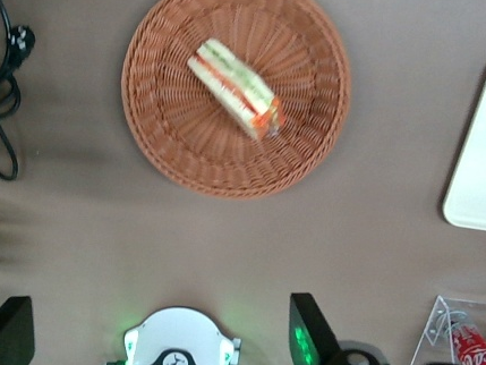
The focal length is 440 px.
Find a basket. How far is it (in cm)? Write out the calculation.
Position in the image: (258, 15)
Edges: (122, 85), (349, 85)
Size in the image = 349 - 122 = 227 px
Physical size: about 29.1 cm
Depth = focal length * physical size / size in the image = 440 * 29.1 / 227 = 56.4 cm
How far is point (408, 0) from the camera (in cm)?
57.7
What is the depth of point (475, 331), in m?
0.704
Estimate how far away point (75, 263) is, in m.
0.721
